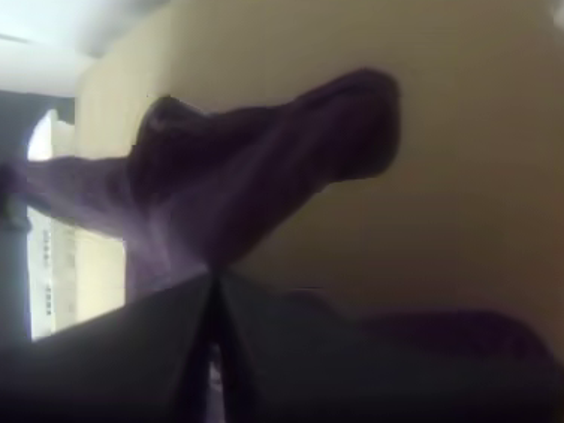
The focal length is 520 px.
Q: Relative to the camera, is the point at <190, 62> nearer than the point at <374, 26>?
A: no
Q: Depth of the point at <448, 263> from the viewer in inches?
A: 12.5 inches
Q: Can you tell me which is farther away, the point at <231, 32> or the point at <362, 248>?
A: the point at <231, 32>
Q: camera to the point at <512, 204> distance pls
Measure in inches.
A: 11.1 inches
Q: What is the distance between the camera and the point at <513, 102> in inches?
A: 11.0 inches
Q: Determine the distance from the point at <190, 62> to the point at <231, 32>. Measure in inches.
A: 3.3 inches
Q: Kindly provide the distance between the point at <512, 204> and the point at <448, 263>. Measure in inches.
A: 2.3 inches
